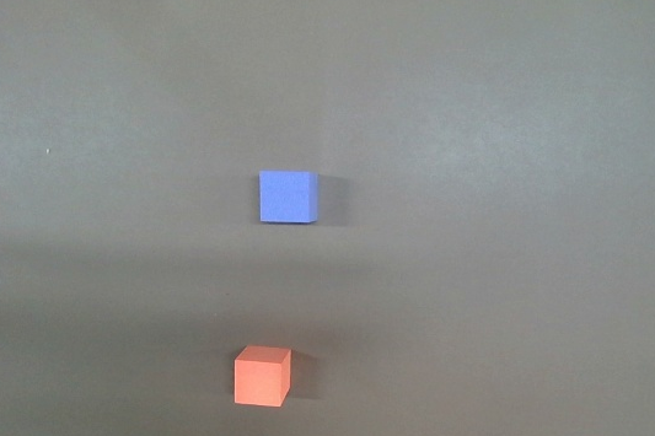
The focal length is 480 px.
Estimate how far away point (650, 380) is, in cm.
64.0
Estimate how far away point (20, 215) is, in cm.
65.6
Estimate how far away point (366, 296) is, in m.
0.644
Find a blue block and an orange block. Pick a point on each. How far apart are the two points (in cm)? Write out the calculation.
Blue block: pixel (289, 192), depth ≈ 55.9 cm
Orange block: pixel (262, 369), depth ≈ 61.3 cm
Gap across the image ≈ 22.2 cm
Depth gap = 61.3 − 55.9 = 5.4 cm
Distance = √(gap across the image² + depth gap²) = √(22.2² + 5.4²) = 22.8 cm
